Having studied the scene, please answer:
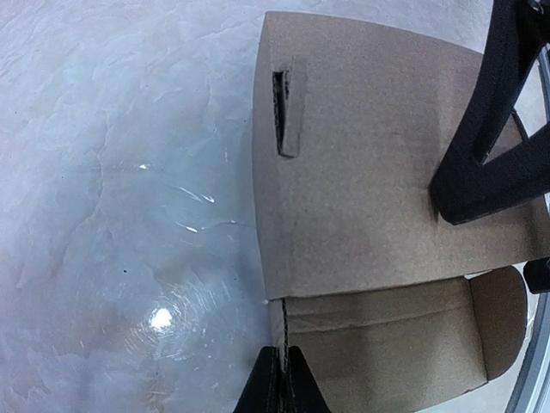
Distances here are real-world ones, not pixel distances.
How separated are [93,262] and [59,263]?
19 mm

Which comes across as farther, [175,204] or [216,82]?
[216,82]

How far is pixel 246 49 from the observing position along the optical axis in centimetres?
17.2

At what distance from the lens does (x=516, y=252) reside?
76 mm

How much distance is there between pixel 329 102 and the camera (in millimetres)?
83

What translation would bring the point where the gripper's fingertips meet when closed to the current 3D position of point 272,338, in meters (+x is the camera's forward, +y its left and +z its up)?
(0.017, 0.002, -0.001)

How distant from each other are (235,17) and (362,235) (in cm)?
18.5

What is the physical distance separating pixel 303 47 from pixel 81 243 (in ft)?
0.41

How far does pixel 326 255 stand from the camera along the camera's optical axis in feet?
0.23

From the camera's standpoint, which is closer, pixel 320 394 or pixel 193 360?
pixel 320 394

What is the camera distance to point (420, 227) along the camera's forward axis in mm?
74

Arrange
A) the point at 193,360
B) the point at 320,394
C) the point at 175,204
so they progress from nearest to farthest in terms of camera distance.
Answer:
1. the point at 320,394
2. the point at 193,360
3. the point at 175,204

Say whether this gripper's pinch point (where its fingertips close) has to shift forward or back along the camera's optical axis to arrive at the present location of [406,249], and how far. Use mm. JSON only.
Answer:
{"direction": "back", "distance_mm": 22}

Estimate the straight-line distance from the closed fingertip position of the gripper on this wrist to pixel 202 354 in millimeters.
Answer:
38

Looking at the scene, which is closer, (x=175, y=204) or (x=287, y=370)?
(x=287, y=370)

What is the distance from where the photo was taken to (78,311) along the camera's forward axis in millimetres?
110

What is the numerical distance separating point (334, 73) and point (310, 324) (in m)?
0.10

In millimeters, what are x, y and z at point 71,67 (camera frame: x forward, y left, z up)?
(153, 134, 91)

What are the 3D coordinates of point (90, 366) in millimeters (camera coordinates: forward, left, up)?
(103, 81, -69)

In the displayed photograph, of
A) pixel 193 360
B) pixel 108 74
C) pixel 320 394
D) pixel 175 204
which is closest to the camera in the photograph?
pixel 320 394

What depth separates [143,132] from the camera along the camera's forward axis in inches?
5.65

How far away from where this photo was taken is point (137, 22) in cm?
17.2

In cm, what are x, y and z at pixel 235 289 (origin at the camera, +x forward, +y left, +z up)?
(12.4, 1.7, -3.5)

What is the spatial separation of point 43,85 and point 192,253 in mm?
153

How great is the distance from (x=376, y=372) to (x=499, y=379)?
0.09 m

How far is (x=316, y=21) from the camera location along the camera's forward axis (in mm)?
92

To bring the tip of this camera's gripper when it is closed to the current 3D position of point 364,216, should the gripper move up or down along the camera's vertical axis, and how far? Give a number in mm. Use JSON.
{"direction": "up", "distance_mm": 48}
